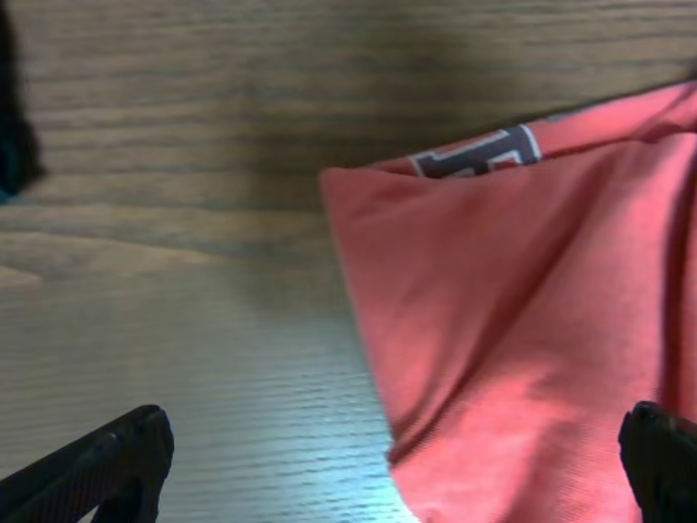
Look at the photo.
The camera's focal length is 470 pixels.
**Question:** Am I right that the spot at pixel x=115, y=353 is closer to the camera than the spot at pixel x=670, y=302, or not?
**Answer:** No

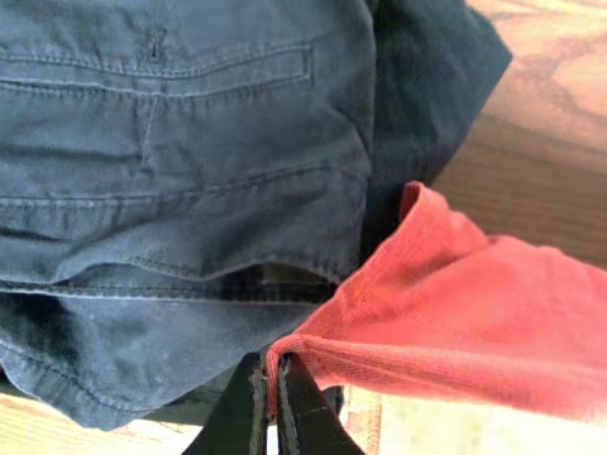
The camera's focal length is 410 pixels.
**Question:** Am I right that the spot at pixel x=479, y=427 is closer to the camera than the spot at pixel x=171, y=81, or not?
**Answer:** No

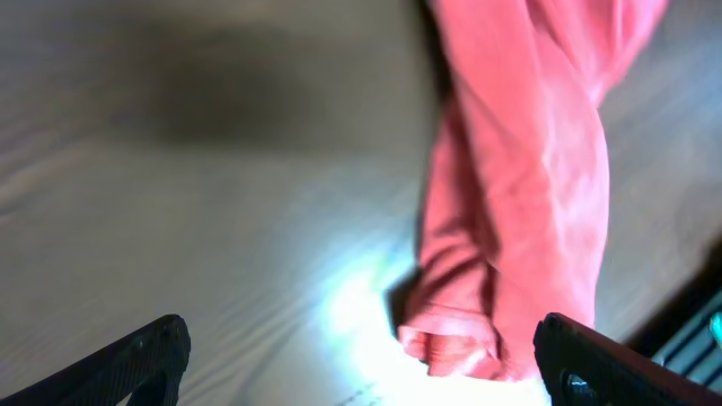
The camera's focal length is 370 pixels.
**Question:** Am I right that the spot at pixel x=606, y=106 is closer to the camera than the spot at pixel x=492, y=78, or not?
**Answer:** No

